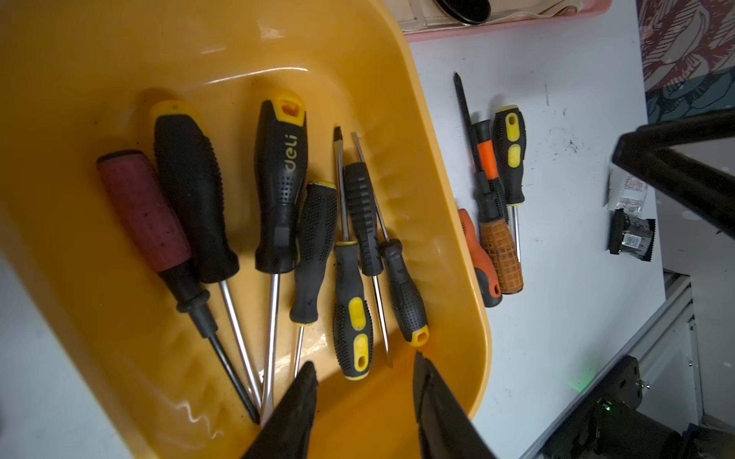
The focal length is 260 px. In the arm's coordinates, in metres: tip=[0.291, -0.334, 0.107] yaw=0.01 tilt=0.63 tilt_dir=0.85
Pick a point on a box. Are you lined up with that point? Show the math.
Box: at (238, 48)
Going straight down, the gripper lands at: (315, 311)
Gap right in the picture ≈ -0.041 m
Gap up in the picture ≈ 0.136 m
Picture right, in the arm's axes = (cos(yaw), sin(yaw)) = (cos(0.01), sin(0.01)) = (1.000, 0.010)
Picture up, in the arm's axes = (-sin(yaw), cos(yaw)) = (-0.010, 1.000)
Move = gap right × picture right + gap up × picture up = -0.041 × (1.000, 0.010) + 0.136 × (-0.010, 1.000) = (-0.042, 0.136) m
Goal = tip + move = (0.291, -0.334) + (-0.042, 0.136) = (0.249, -0.198) m
Length of the move = √((-0.042)² + 0.136²) = 0.142 m
Lined up (within 0.02 m)? 0.142 ≥ 0.02, so no
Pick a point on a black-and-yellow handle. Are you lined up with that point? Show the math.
Black-and-yellow handle: at (354, 318)
Going straight down, the gripper lands at: (315, 311)
Gap right in the picture ≈ 0.024 m
Gap up in the picture ≈ -0.006 m
Picture right, in the arm's axes = (cos(yaw), sin(yaw)) = (cos(0.01), sin(0.01)) = (1.000, 0.010)
Picture up, in the arm's axes = (-sin(yaw), cos(yaw)) = (-0.010, 1.000)
Move = gap right × picture right + gap up × picture up = 0.024 × (1.000, 0.010) + (-0.006) × (-0.010, 1.000) = (0.024, -0.006) m
Goal = tip + move = (0.291, -0.334) + (0.024, -0.006) = (0.315, -0.340) m
Length of the move = √(0.024² + (-0.006)²) = 0.025 m
Lined up (within 0.02 m)? 0.025 ≥ 0.02, so no
